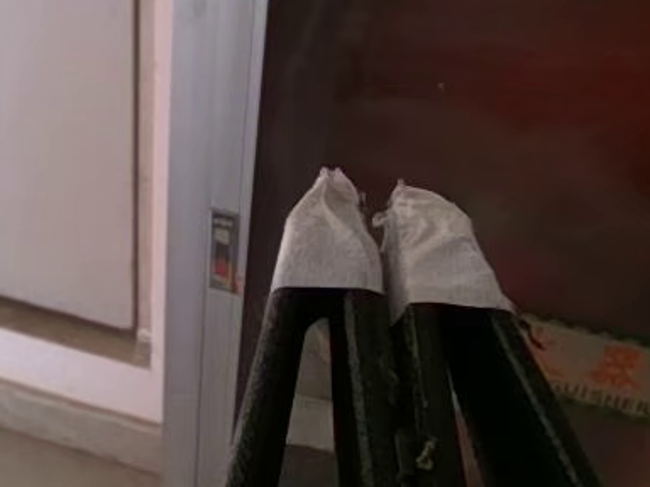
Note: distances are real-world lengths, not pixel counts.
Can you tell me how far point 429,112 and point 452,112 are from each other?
1.7cm

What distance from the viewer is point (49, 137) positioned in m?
1.197

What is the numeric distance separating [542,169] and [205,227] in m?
0.287

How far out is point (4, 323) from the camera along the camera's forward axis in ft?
4.459

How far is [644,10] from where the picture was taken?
711mm

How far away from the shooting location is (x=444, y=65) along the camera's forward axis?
773 mm

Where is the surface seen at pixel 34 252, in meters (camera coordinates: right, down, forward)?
(-0.351, 0.010, 1.311)

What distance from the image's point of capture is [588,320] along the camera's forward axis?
87.3 cm

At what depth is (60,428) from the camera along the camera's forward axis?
143.6 centimetres

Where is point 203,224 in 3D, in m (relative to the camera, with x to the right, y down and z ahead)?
(-0.102, -0.017, 0.919)

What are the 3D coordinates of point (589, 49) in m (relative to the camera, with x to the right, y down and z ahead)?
(0.175, -0.129, 0.737)

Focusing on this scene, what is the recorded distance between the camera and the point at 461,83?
778mm

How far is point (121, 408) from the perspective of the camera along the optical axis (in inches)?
54.93

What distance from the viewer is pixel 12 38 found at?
112.9cm
